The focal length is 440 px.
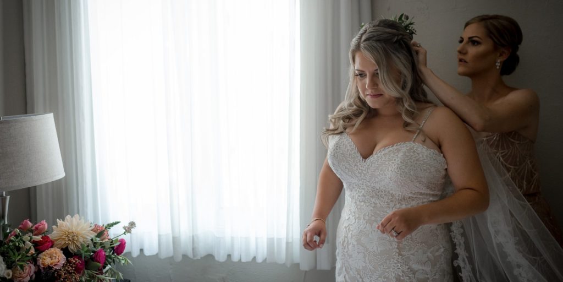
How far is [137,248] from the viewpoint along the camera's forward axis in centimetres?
257

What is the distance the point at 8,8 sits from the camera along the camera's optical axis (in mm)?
2549

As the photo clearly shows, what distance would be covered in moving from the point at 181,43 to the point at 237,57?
12.4 inches

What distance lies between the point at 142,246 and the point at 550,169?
2252 millimetres

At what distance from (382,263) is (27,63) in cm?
225

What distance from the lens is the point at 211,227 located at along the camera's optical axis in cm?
249

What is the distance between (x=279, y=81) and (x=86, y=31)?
3.78 ft

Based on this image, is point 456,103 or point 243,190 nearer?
point 456,103

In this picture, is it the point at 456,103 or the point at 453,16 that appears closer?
the point at 456,103

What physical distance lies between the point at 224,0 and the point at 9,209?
1.79 meters

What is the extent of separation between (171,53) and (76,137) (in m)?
0.76

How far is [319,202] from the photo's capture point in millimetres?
1833

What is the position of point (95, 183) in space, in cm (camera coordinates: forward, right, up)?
(255, -109, -25)

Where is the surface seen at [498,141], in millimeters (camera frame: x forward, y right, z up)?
(1779, 885, -1)

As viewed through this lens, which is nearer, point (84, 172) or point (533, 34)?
point (533, 34)

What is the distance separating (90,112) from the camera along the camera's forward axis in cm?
251

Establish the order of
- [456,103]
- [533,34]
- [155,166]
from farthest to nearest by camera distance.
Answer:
[155,166]
[533,34]
[456,103]

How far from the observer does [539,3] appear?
207 cm

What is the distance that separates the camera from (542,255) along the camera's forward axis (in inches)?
61.3

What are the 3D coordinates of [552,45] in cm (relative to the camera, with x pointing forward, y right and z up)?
(208, 129, 45)

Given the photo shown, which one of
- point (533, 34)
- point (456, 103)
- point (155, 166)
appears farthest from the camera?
point (155, 166)

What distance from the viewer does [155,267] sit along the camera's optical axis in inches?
104

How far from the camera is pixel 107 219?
258cm
